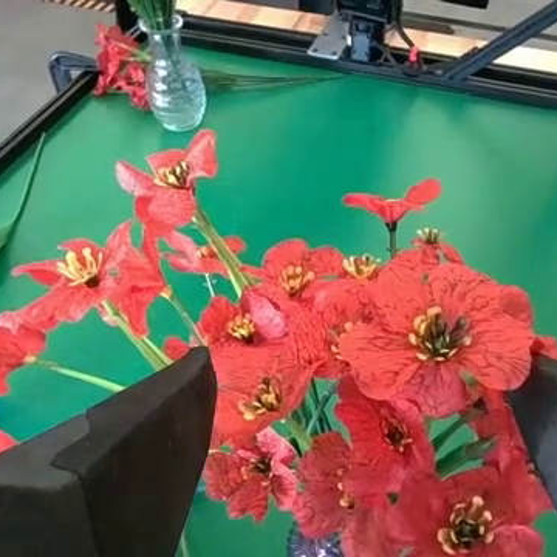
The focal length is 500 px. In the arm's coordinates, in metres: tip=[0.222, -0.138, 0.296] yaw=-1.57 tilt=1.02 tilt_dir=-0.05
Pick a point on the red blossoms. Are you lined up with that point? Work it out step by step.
Red blossoms: at (418, 334)
Where the gripper would land if it went straight down: (367, 370)
Offset right in the picture ≈ 0.009 m
Offset up in the picture ≈ 0.004 m
Picture right, in the arm's axes = (cos(yaw), sin(yaw)) = (cos(-1.57), sin(-1.57)) = (0.001, -1.000)
Picture up, in the arm's axes = (-sin(yaw), cos(yaw)) = (1.000, 0.001)
Move = offset right × picture right + offset up × picture up = 0.009 × (0.001, -1.000) + 0.004 × (1.000, 0.001) = (0.004, -0.009) m
Target = tip + move = (0.222, -0.138) + (0.004, -0.009) = (0.226, -0.147) m
Distance to move = √(0.004² + (-0.009)²) = 0.010 m
Lined up (within 0.02 m)? 0.010 < 0.02, so yes
